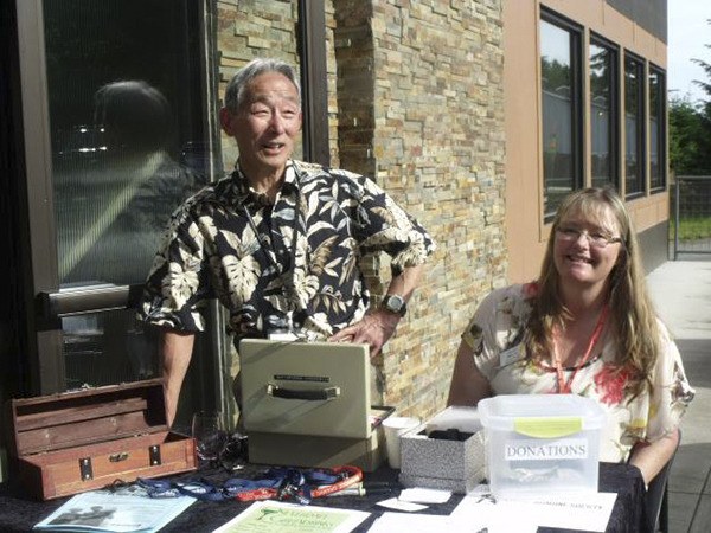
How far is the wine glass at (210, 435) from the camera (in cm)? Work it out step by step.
Opposite edges: (203, 412), (214, 462)
Actual span ~ 13.8 cm
Apparent span = sqrt((214 - 203)**2 + (462 - 412)**2) = 51 px
Focal length ~ 1020 px
Distance = focal length * actual span / apparent span = 1020 * 13.8 / 51 = 276.0 cm
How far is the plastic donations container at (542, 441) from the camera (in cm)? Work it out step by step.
Opposite edges: (478, 417), (607, 417)
Actual span ~ 29.0 cm
Apparent span = 607 - 478 = 129 px
Distance = focal length * actual span / apparent span = 1020 * 29.0 / 129 = 229.3 cm
